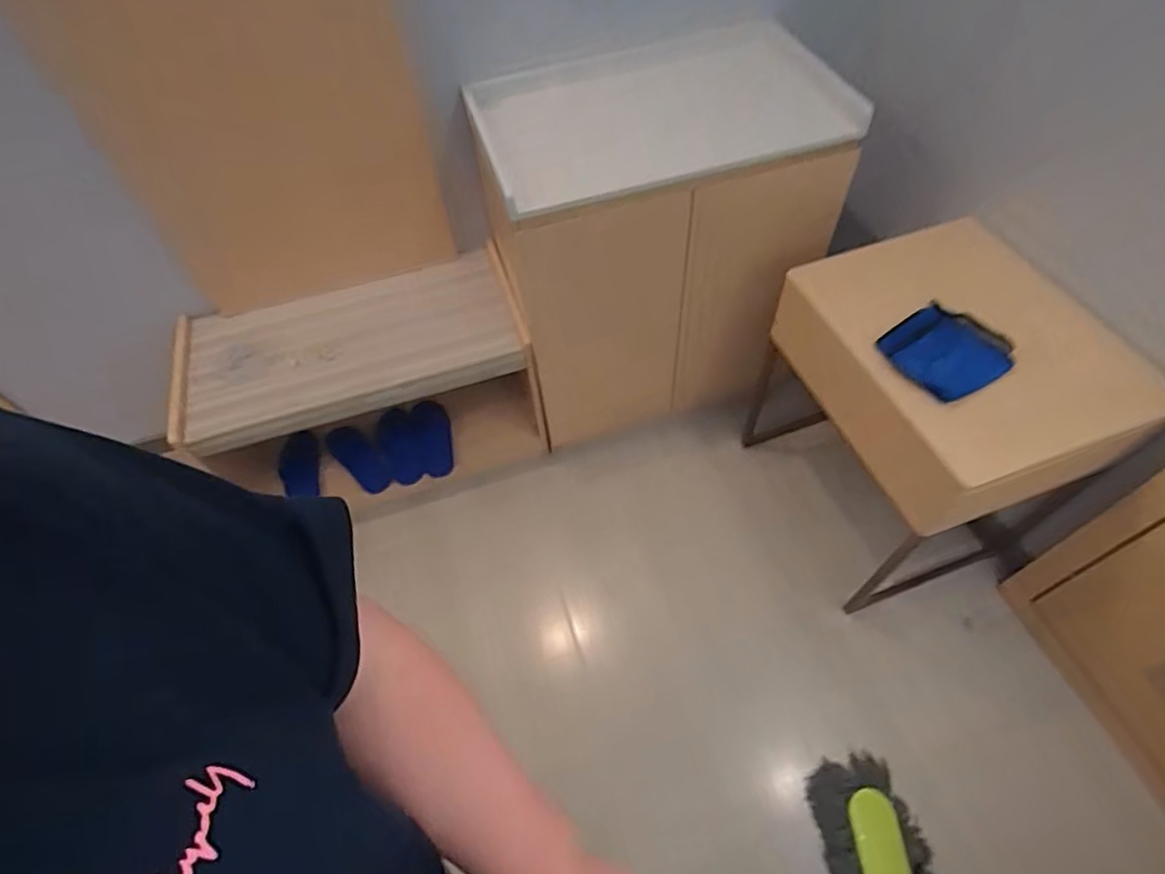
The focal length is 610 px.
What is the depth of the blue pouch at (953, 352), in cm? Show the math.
Endpoints: (900, 321), (991, 383)
Physical size ≈ 19.4 cm
Apparent size = √((991 − 900)² + (383 − 321)²) = 110 px
Distance = focal length × physical size ÷ apparent size = 610 × 19.4 ÷ 110 = 107.6 cm
